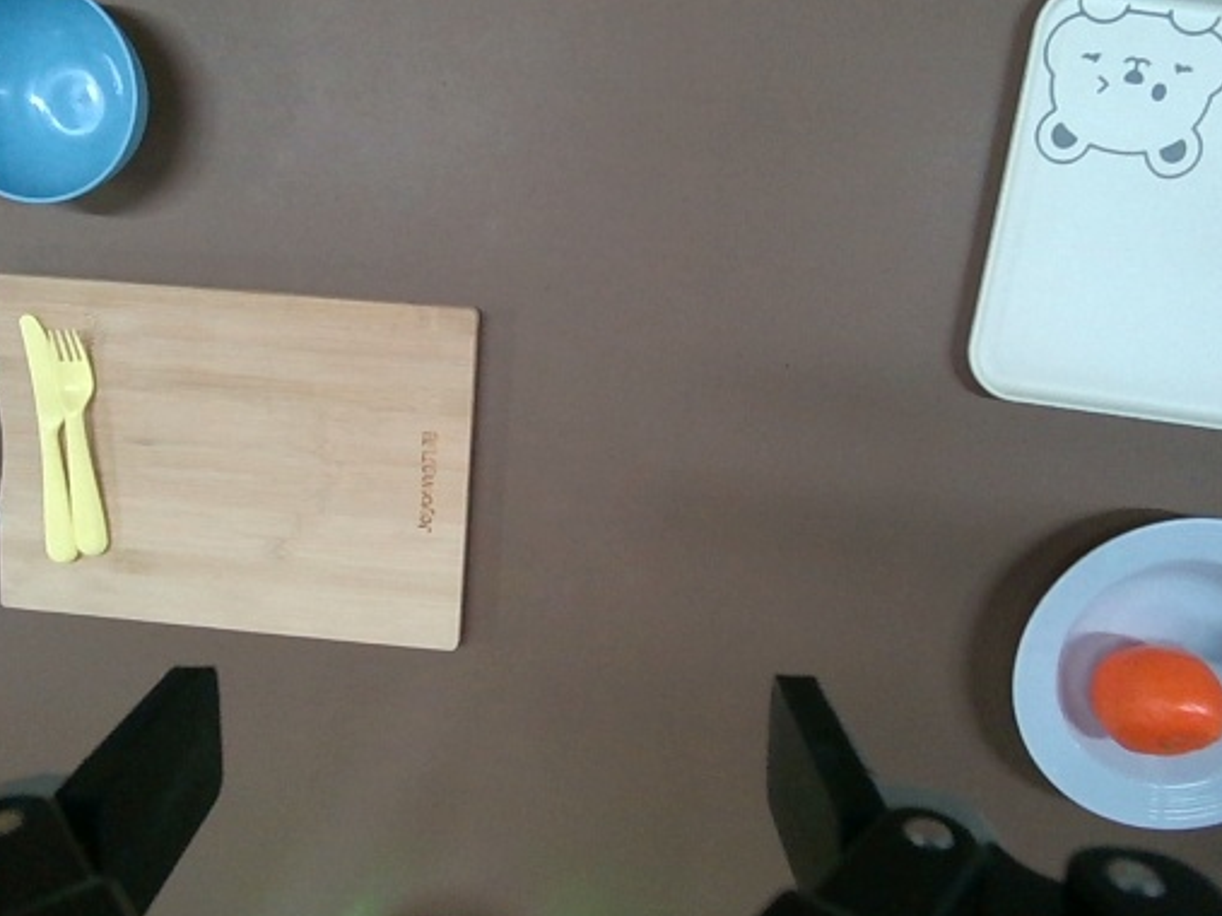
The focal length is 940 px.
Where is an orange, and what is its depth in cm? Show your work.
Position in the image: (1160, 700)
Endpoints: (1154, 752), (1167, 647)
Apparent size = sqrt((1167 - 1154)^2 + (752 - 647)^2) = 106 px
Real size ≈ 6.8 cm
Distance from the camera = focal length * real size / apparent size = 940 * 6.8 / 106 = 60.3 cm
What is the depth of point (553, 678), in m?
0.66
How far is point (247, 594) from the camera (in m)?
0.65
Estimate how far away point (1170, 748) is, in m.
0.60
